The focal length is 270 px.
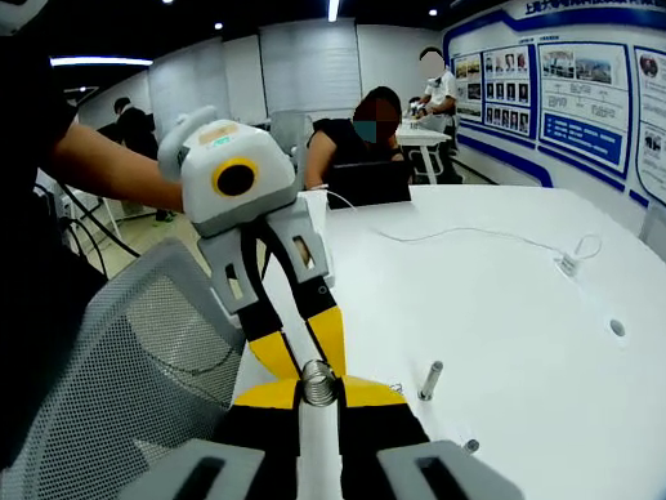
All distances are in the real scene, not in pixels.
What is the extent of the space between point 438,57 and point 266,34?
10.203 feet

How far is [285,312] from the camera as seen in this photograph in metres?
0.380

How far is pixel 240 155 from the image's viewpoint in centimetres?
13.7

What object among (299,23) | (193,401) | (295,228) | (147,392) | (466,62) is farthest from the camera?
(299,23)

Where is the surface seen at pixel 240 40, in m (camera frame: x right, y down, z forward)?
(-1.529, -3.569, 3.385)

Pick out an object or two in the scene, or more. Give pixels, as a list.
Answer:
- mesh chair (130, 383)

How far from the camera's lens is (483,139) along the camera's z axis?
319.5cm

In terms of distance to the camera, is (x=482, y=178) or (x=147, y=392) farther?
(x=482, y=178)

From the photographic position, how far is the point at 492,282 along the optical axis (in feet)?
1.302

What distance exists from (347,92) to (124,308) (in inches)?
183.51

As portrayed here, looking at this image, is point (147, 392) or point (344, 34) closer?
point (147, 392)

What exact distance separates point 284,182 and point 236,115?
4760 millimetres

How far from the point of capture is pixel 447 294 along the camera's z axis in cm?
38.6

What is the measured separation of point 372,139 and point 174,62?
483.4cm

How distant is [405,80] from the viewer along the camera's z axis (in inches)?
153.11

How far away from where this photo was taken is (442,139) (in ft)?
6.457

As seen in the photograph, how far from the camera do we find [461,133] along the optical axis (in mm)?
3801

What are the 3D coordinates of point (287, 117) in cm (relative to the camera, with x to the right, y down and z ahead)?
(-59.8, -179.6, 333.8)
